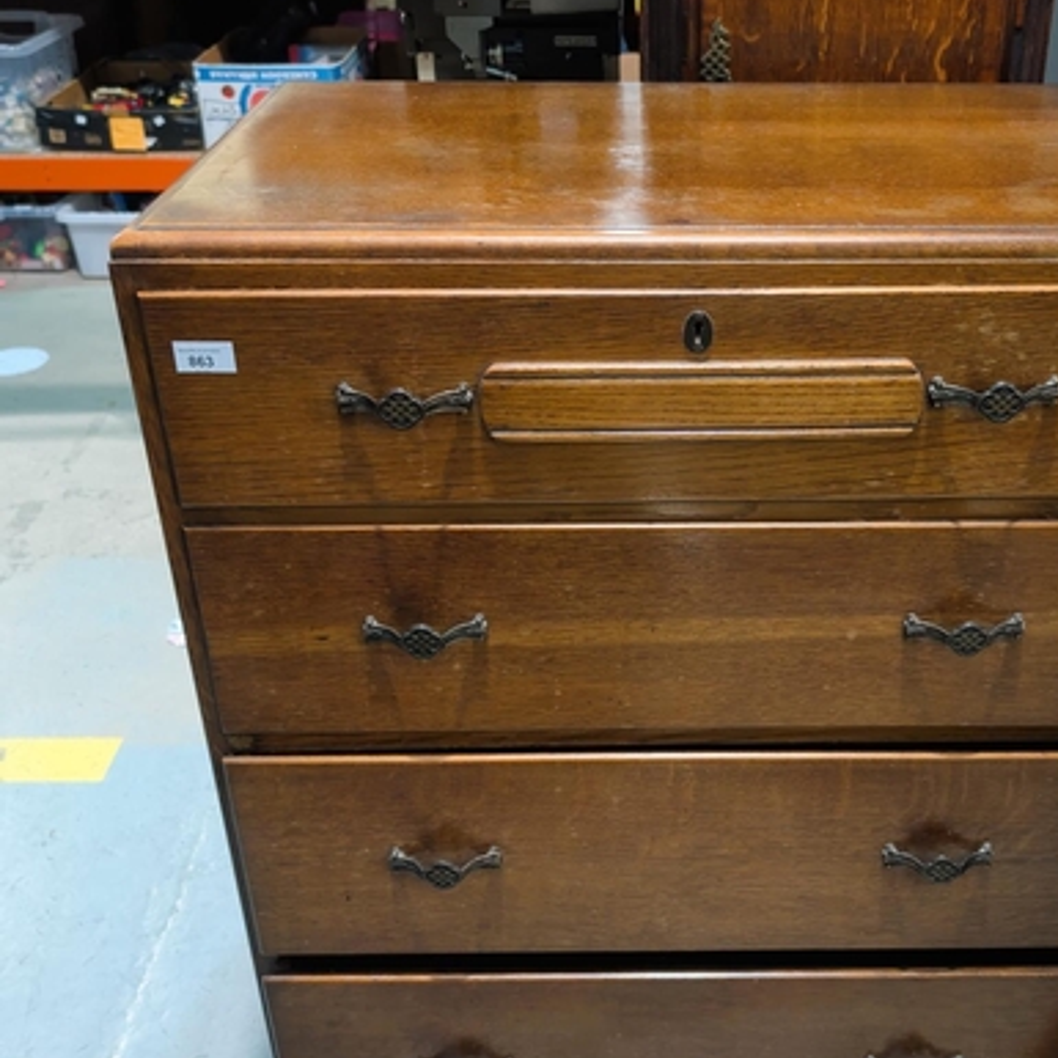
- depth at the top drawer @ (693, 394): 1.42 meters
